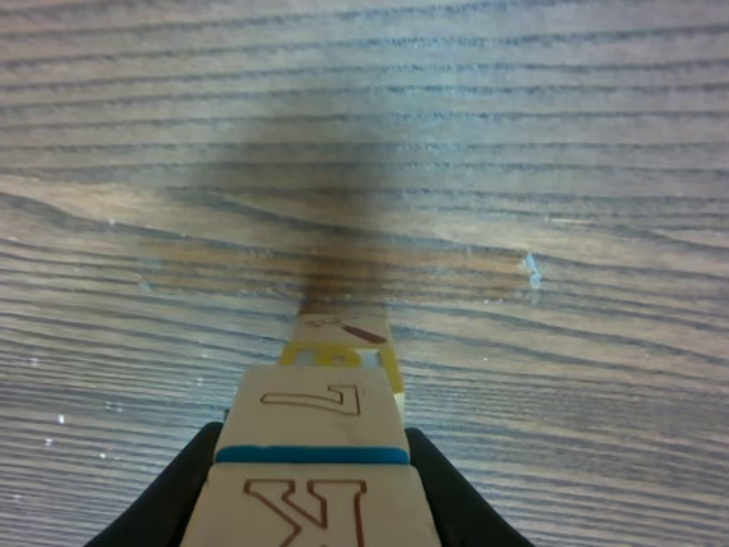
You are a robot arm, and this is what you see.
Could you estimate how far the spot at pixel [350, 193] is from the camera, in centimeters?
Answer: 15.7 centimeters
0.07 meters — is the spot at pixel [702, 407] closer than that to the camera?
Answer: no
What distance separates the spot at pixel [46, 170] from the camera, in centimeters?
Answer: 15.1 centimeters
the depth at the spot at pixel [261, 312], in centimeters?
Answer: 16.3 centimeters
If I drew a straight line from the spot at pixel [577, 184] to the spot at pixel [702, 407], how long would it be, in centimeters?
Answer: 8.9 centimeters
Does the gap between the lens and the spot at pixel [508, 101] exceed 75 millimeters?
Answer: yes
